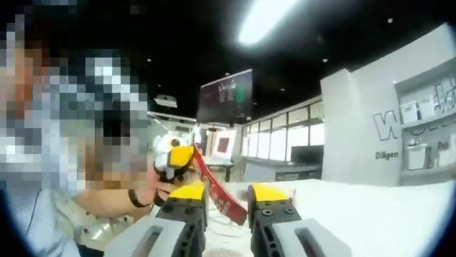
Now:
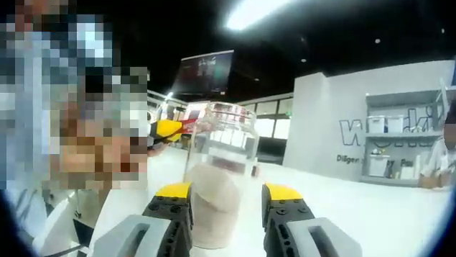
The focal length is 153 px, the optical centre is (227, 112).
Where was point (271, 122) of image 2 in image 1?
[305, 129]
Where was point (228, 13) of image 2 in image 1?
[238, 28]
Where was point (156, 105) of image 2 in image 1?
[188, 129]
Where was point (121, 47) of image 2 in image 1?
[139, 80]
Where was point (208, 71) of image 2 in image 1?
[229, 97]
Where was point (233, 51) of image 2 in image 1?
[250, 70]
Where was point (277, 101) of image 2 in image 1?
[307, 106]
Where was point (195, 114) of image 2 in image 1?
[224, 143]
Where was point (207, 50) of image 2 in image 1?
[226, 71]
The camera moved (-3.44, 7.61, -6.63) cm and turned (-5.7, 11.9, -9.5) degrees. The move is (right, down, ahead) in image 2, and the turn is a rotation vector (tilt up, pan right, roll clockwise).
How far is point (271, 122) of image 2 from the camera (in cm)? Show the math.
Match in image 1: (305, 129)
Lens distortion: too large to triangulate
Estimated depth: about 439.5 cm
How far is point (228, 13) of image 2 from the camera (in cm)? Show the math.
Match in image 1: (238, 28)
Lens distortion: too large to triangulate
Estimated depth: about 203.2 cm
